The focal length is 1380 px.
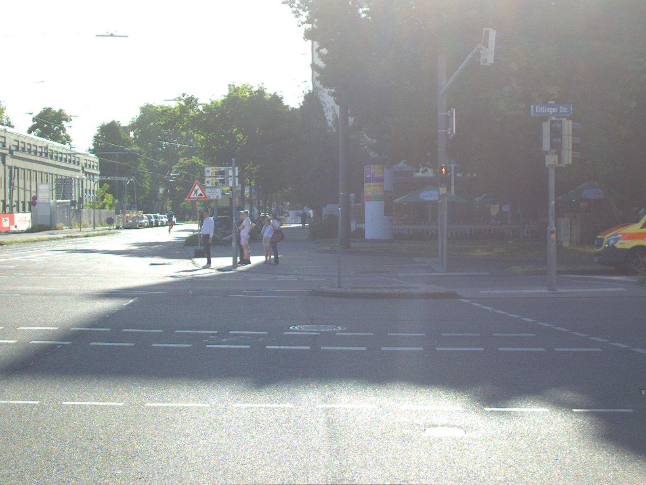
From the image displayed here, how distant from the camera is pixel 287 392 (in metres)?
12.4

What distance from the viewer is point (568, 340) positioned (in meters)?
17.7

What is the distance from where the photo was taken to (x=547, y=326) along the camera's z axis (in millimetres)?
19341

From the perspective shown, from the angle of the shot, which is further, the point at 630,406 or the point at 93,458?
the point at 630,406

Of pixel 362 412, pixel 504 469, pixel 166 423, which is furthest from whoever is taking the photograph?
pixel 362 412

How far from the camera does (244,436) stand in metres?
9.87

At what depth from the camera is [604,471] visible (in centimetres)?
882

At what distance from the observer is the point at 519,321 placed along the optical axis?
2005 cm

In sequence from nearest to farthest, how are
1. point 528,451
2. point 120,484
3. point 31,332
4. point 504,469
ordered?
1. point 120,484
2. point 504,469
3. point 528,451
4. point 31,332

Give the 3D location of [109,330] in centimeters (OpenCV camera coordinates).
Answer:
(-281, 115, 1821)

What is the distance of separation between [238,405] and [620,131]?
34.4m

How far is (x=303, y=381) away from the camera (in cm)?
1319

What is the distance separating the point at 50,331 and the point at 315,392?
6391mm

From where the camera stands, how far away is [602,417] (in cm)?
1114

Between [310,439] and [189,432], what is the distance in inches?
36.7

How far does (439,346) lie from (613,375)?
3138 millimetres

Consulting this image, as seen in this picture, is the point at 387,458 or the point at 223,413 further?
the point at 223,413

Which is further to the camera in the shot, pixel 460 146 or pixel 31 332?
pixel 460 146

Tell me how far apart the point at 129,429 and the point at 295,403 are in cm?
190

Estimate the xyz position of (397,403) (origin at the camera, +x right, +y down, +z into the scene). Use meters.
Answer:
(0.63, 1.35, 11.73)

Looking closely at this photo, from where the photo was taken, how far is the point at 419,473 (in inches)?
339

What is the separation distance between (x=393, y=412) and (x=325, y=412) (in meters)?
0.61

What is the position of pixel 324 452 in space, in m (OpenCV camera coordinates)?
(0.01, 1.41, 9.32)
